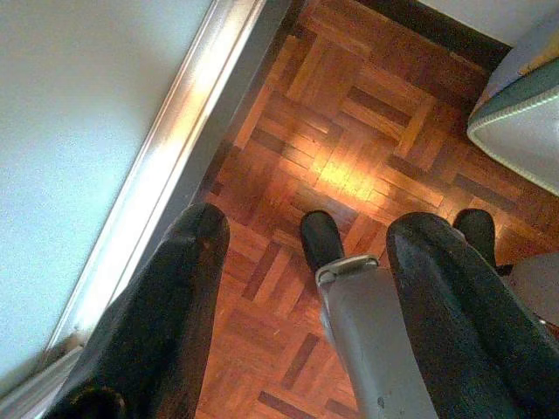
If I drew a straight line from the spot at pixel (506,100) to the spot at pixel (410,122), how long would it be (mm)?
Just about 189mm.
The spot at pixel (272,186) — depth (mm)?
Somewhere near 651mm.
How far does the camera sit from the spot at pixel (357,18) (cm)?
Somewhere near 62.1cm.
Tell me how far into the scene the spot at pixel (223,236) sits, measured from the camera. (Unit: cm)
Roughly 9.6cm.
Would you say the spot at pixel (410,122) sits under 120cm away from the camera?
Yes
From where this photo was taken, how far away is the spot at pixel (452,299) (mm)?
The depth is 68mm.
